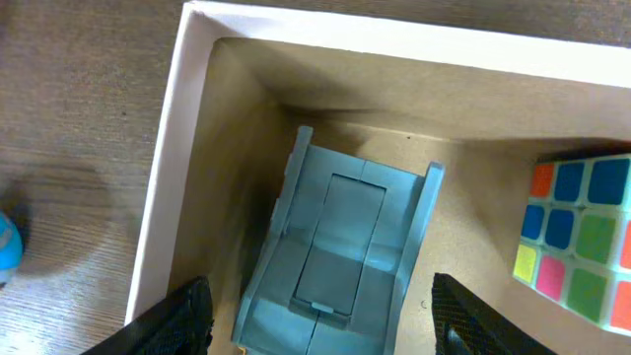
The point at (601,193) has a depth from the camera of 11.5 centimeters.
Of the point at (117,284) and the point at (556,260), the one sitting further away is the point at (117,284).
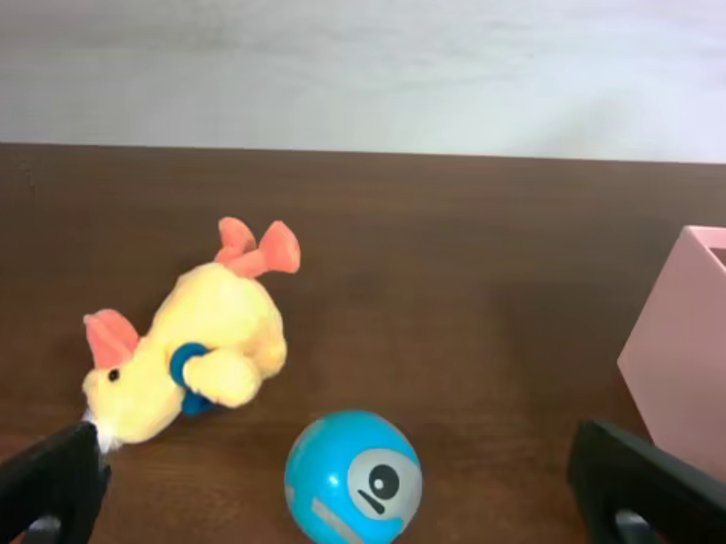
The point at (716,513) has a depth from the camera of 6.2 centimeters.
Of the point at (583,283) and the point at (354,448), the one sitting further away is the point at (583,283).
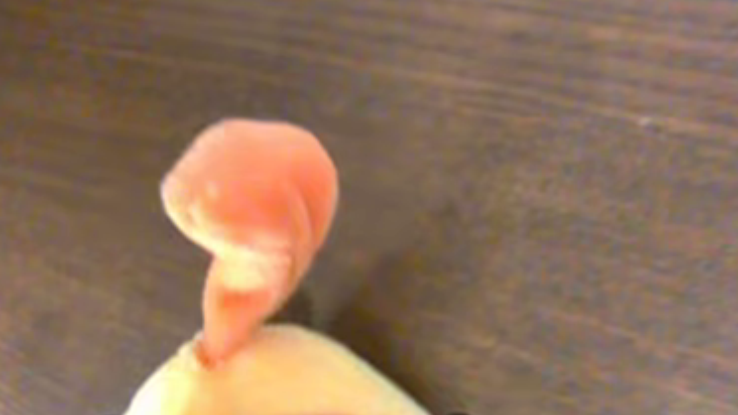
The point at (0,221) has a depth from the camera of 20.3 centimeters.
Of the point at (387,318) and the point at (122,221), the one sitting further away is the point at (122,221).
